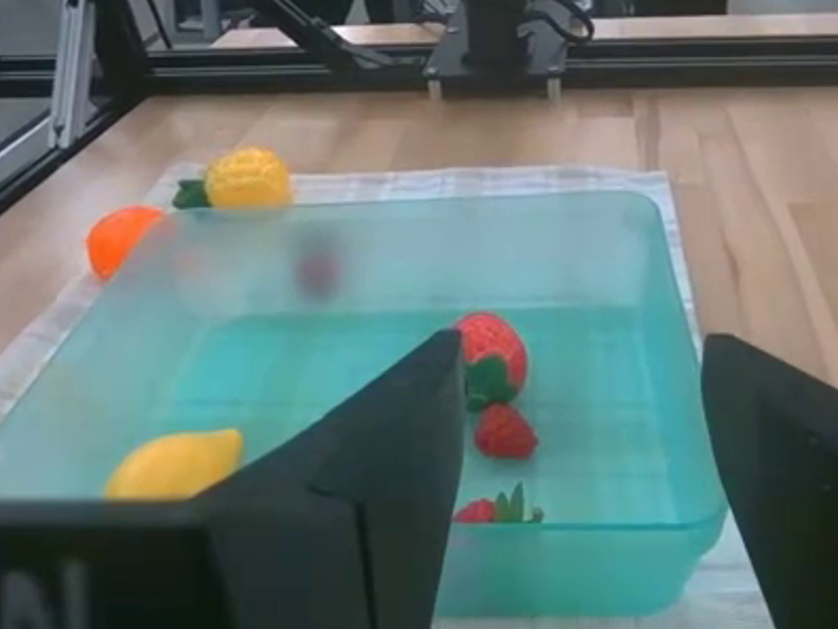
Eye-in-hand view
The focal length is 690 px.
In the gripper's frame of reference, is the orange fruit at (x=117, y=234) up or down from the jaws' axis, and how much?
Down: 2.6 inches
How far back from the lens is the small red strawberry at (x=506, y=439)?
Approx. 11.5 inches
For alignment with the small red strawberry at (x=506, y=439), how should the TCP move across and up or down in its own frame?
Left: 0.5 inches, down: 4.5 inches
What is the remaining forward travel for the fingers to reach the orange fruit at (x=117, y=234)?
Approx. 11.3 inches
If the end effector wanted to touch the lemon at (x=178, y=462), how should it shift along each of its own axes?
Left: 5.4 inches, down: 4.1 inches, forward: 4.8 inches
